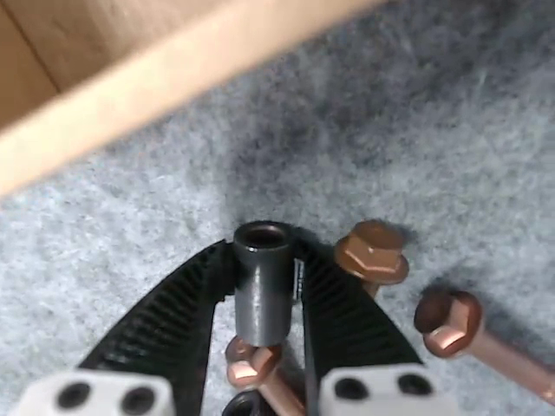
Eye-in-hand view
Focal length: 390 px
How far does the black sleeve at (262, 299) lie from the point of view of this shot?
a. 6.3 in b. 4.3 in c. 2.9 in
b
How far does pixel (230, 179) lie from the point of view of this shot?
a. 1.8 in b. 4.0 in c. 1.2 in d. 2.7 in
b
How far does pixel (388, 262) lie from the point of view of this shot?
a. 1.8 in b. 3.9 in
b
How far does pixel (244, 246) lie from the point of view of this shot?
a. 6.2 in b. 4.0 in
b
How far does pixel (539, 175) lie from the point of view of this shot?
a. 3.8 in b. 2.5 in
a
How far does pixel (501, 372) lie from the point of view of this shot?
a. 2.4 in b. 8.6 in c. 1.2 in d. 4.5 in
d
